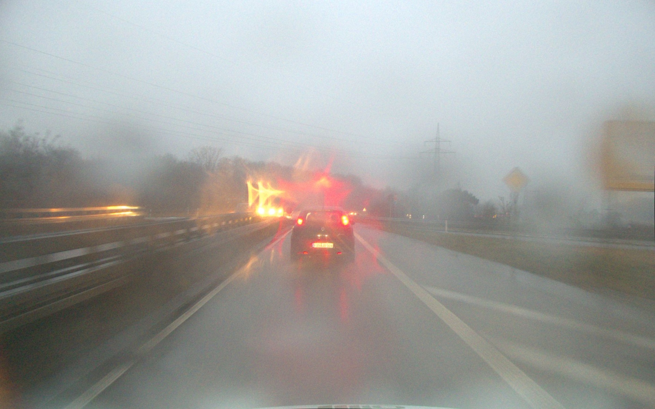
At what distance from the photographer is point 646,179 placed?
14327 millimetres

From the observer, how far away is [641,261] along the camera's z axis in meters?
18.7

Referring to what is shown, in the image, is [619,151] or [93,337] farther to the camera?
[619,151]

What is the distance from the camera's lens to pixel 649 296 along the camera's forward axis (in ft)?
32.3

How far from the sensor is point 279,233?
1276 centimetres

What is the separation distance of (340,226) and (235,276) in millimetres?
2795

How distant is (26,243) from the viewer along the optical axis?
5354 millimetres

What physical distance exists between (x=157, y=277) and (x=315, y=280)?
4073mm

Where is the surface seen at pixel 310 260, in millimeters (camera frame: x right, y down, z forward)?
(-519, 1320, 12867)

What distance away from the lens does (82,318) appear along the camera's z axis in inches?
257

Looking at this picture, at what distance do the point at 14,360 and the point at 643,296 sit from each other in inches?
388

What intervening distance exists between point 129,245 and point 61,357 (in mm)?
3886

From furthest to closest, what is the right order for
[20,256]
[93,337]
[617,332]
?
[617,332] > [93,337] > [20,256]

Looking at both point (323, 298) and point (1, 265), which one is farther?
point (323, 298)

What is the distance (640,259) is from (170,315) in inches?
679

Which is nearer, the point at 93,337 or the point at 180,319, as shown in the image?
the point at 93,337

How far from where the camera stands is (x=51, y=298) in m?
5.39

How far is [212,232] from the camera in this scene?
15396 millimetres

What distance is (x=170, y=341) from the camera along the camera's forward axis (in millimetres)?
6570

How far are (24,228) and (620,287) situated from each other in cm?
2432

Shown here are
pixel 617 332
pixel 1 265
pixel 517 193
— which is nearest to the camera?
pixel 1 265

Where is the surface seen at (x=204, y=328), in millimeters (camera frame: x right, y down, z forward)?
(-1605, 1516, 6894)

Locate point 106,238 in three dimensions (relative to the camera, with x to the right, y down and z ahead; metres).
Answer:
(-2.98, 0.46, 7.25)
